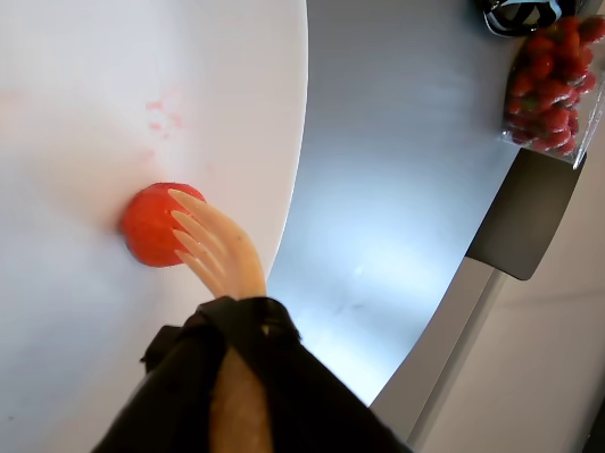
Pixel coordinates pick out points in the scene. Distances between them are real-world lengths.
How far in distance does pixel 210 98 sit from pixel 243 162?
0.038m

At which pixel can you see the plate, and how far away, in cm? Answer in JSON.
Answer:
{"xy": [97, 58], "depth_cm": 15.0}

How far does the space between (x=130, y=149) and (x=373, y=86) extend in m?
0.172

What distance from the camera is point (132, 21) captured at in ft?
0.509

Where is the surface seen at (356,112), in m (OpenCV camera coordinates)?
(0.035, -0.075, 0.271)

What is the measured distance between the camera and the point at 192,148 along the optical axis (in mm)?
192

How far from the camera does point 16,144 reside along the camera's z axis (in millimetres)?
136

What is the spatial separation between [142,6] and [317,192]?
6.00 inches

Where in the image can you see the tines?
(191, 228)

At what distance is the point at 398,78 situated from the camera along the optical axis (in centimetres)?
28.8

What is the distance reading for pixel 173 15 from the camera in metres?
0.166

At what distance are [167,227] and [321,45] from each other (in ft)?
0.470

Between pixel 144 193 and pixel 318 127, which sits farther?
pixel 318 127

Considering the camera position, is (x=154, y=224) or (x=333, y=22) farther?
(x=333, y=22)

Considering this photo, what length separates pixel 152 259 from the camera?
16.3 centimetres

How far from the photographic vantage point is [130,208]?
0.166m

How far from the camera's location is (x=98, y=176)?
0.527 ft

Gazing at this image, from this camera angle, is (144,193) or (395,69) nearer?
(144,193)

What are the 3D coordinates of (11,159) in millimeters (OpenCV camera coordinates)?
(-106, -25, 135)
